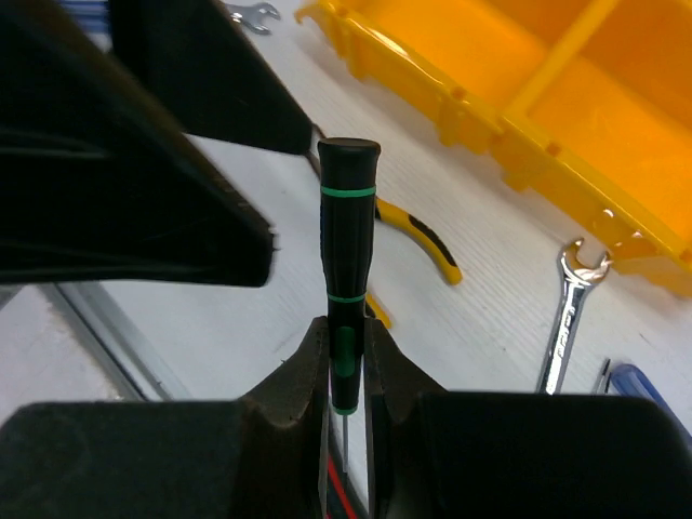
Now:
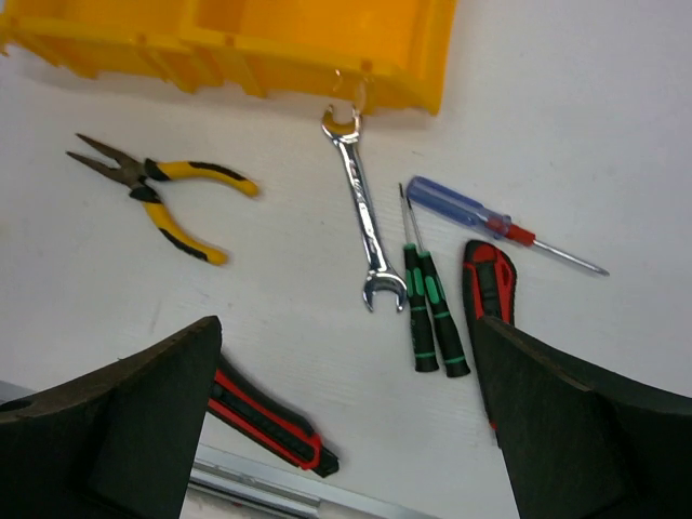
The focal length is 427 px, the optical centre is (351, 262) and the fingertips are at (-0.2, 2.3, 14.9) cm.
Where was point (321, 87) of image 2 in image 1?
[581, 213]
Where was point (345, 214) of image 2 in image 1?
[532, 355]
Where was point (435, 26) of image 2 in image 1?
out of view
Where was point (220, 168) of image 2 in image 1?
[437, 239]
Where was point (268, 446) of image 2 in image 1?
out of view
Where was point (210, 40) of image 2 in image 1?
[533, 135]
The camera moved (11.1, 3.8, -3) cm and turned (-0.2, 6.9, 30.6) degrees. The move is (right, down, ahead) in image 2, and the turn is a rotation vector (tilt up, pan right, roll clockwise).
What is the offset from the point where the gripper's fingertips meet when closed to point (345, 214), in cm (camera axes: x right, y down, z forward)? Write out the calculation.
In image 1: (532, 355)
Lens distortion: small
Without the rotation = (532, 355) rotated by (0.2, -6.9, -30.6) degrees = (496, 262)
Parallax in x = 496 − 345 = 151 px
Pixels from centre = 496 − 351 = 145 px
Depth = (focal length × move right − pixels from centre × move ahead) ÷ parallax = (427 × 11.1 − 145 × (-3)) ÷ 151 = (4739.7 − (-435)) ÷ 151 = 5174.7 ÷ 151 = 34.3 cm
Right of the camera = (x − centre x) × depth ÷ focal length = (345 − 351) × 34.3 ÷ 427 = -0.5 cm
Down from the camera = (y − centre y) × depth ÷ focal length = (214 − 262) × 34.3 ÷ 427 = -3.9 cm
Offset = (right, down, depth) − fingertips = (-0.5, -3.9, 34.3) − (-0.2, 2.3, 14.9) = (-0.3, -6.2, 19.4) cm
Is that point where the fingertips would close? no
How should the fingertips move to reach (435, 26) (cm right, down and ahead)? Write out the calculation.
In image 1: out of view, so can't triangulate
Depth ≈ 30.4 cm
Right of the camera ≈ 6.0 cm
Down from the camera ≈ -17.0 cm
Offset = (right, down, depth) − fingertips = (6.0, -17.0, 30.4) − (-0.2, 2.3, 14.9) = (6.2, -19.3, 15.5) cm
Is that point where the fingertips would close? no
